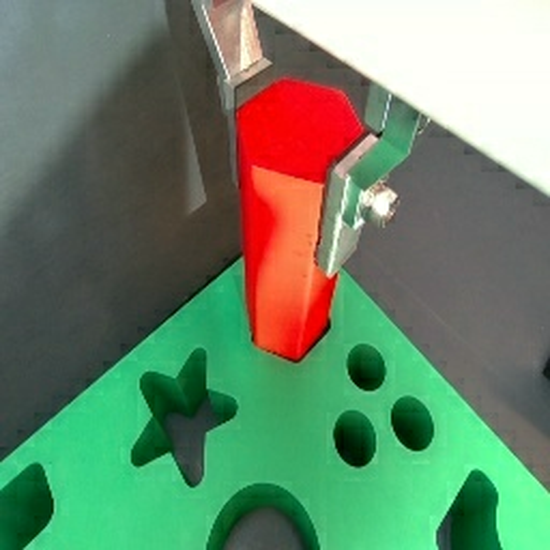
If I'm looking through this camera, how far away is the spot at (29,349) in centimeters? Reply in plain English.
The spot at (29,349) sits about 21.2 cm away.
From where the camera is, is the spot at (271,29) the more distant one compared to the spot at (67,299)? Yes or no?
Yes
Range to the spot at (493,181) in centimeters? Reply in plain English.
Somewhere near 33.2 cm.
Not the pixel distance, the real one: how far is the spot at (493,181) from the spot at (271,29) in centimeters? Reply in plain English.
That's roughly 24.2 cm.
distance camera the spot at (497,194)
Use centimeters. Reply in plain English.
It's roughly 32.4 cm from the lens.
Am I right that the spot at (467,359) is closer to the camera than the spot at (503,263), or not? Yes or no?
Yes
